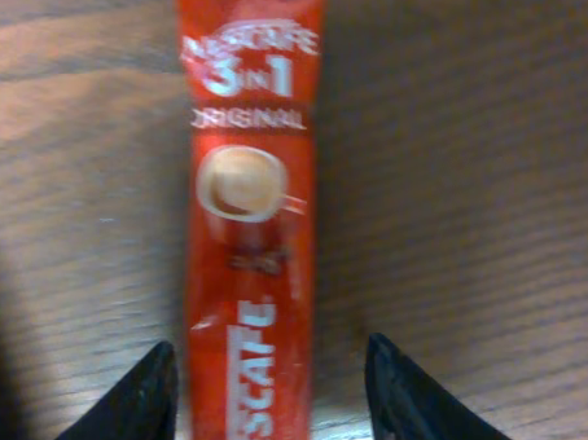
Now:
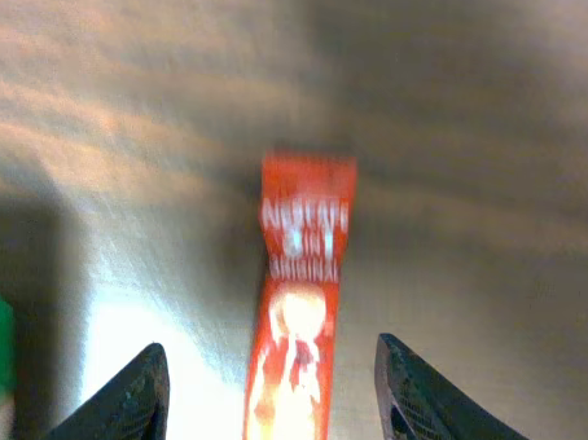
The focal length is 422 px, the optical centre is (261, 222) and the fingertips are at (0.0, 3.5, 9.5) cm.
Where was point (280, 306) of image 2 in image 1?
[215, 175]
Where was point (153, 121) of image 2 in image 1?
out of view
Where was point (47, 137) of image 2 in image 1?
out of view
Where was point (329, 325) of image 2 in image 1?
[296, 197]
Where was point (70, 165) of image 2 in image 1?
out of view
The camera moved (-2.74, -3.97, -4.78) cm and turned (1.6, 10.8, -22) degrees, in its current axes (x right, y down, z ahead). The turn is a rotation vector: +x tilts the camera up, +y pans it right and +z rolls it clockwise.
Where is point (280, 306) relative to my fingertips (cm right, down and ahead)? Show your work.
In image 1: (215, 175)
Lens distortion: small
Corrected for the turn = (215, 175) rotated by (-1.6, -10.8, 22) degrees = (154, 156)
Parallax in y = 156 - 306 = -150 px
Pixels from centre = 156 - 222 = -66 px
Depth = (focal length * move down - pixels from centre * move ahead) / parallax = (422 * (-3.97) - (-66) * (-4.78)) / (-150) = (-1675.34 - 315.48) / (-150) = -1990.82 / (-150) = 13.3 cm
Right of the camera = (x - centre x) * depth / focal length = (280 - 261) * 13.3 / 422 = 0.6 cm
Down from the camera = (y - centre y) * depth / focal length = (306 - 222) * 13.3 / 422 = 2.6 cm
Offset = (right, down, depth) - fingertips = (0.6, 2.6, 13.3) - (0.0, 3.5, 9.5) = (0.6, -0.9, 3.8) cm
Would closing now pinch that exact spot? no
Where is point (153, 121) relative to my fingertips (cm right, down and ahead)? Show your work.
In image 1: out of view, so can't triangulate
Depth ≈ 14.7 cm
Right of the camera = (x - centre x) * depth / focal length = (153 - 261) * 14.7 / 422 = -3.8 cm
Down from the camera = (y - centre y) * depth / focal length = (121 - 222) * 14.7 / 422 = -3.5 cm
Offset = (right, down, depth) - fingertips = (-3.8, -3.5, 14.7) - (0.0, 3.5, 9.5) = (-3.8, -7.0, 5.2) cm
Would closing now pinch that exact spot? no
